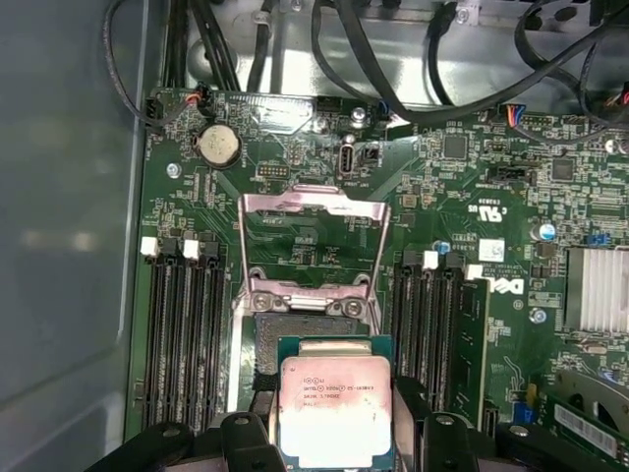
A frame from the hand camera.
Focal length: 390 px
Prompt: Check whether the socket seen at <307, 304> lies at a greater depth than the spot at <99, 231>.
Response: Yes.

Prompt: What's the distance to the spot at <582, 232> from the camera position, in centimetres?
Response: 20.4 cm.

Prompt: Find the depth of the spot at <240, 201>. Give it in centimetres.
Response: 19.8 cm.

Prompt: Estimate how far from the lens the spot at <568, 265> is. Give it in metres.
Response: 0.204 m.

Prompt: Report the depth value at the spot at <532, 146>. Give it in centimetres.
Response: 20.5 cm.

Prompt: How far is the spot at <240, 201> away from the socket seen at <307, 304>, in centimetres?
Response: 6.2 cm.

